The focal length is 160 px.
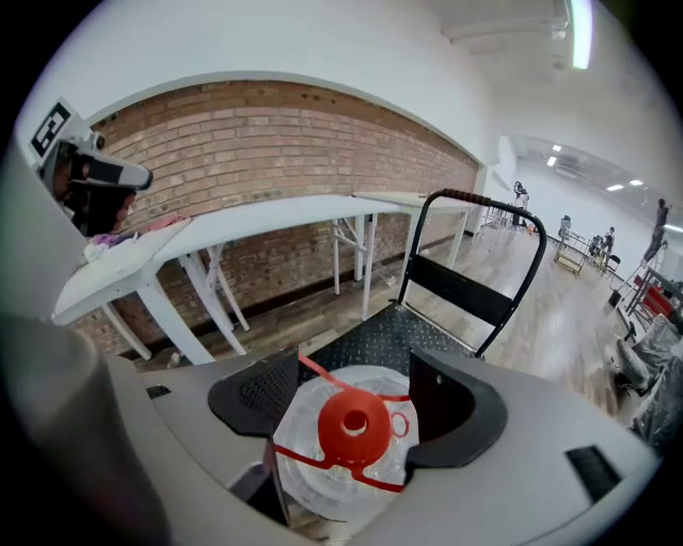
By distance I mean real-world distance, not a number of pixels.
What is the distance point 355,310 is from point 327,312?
210 millimetres

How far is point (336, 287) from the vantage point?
49.99 inches

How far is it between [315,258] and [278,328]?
1.865ft

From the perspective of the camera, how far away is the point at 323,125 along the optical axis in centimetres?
78.2

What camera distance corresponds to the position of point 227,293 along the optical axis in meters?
0.804

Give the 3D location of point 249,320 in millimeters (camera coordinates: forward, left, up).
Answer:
(1043, 722, -342)

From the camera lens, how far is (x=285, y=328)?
1.003m

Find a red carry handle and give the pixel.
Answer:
[318, 369]

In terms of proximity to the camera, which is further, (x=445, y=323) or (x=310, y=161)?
(x=445, y=323)

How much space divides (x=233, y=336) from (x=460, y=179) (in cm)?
311.4

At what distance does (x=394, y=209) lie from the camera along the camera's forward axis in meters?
0.598

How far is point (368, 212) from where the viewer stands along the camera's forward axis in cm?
53.5

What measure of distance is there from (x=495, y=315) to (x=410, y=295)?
32.15 inches

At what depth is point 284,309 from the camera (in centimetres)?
115.7

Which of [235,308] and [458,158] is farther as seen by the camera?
[458,158]

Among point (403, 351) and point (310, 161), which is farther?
point (310, 161)

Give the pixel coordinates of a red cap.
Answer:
(352, 426)

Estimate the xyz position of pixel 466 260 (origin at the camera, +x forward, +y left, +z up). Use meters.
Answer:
(1.894, -1.608, 0.175)

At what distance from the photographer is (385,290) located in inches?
53.63

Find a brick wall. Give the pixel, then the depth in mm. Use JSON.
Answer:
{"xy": [267, 150], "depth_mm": 700}
